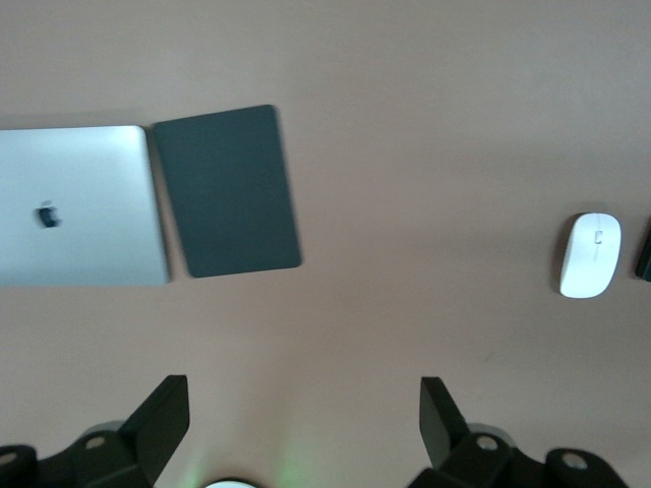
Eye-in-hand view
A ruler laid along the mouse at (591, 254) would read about 0.113 meters.
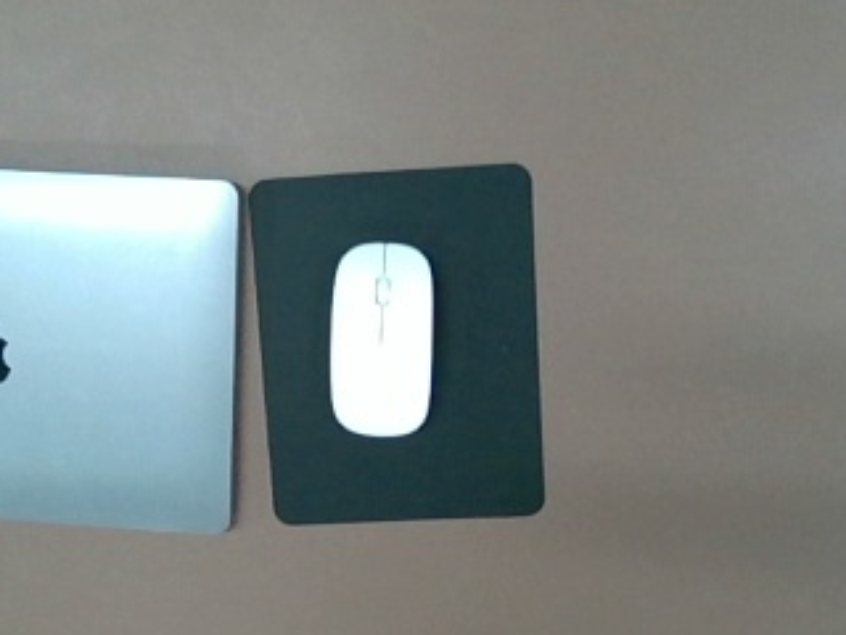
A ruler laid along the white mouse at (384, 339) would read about 0.113 meters.
